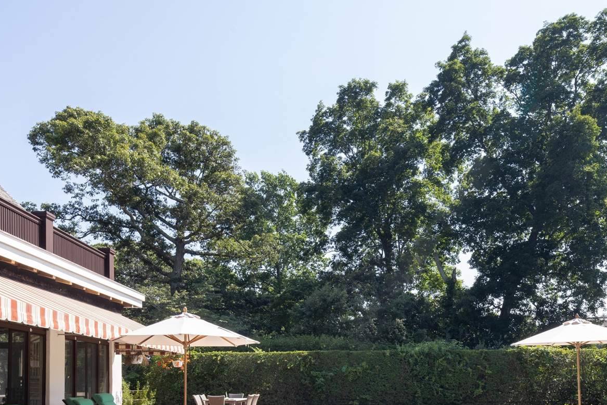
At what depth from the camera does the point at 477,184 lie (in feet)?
113

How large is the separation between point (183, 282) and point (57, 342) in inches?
822

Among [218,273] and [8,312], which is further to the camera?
[218,273]

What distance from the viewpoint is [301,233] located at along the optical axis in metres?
46.8

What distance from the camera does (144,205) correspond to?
3916cm

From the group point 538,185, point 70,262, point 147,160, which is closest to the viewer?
point 70,262

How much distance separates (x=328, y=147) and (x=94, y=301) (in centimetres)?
2039

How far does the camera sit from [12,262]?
1482 cm

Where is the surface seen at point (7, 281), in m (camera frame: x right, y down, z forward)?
(-5.54, 1.49, 13.39)

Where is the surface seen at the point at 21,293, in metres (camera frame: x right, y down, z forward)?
(-4.81, 1.55, 12.19)

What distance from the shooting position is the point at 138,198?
1525 inches

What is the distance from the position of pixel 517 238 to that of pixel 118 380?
2050cm

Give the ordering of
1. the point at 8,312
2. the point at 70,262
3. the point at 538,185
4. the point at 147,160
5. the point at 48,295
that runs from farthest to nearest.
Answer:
the point at 147,160 > the point at 538,185 > the point at 70,262 > the point at 48,295 > the point at 8,312

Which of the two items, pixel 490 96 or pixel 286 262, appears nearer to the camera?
pixel 490 96

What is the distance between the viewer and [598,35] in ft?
113

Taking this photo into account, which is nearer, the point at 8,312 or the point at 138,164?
the point at 8,312

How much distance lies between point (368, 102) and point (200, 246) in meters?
12.8

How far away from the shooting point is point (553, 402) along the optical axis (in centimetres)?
2501

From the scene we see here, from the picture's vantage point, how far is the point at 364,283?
116ft

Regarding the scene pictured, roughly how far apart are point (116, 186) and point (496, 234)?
1997 cm

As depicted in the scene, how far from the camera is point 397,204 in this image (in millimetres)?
36728

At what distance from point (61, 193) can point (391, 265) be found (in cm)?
1831

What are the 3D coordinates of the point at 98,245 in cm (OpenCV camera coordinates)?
(-1067, 228, 3718)
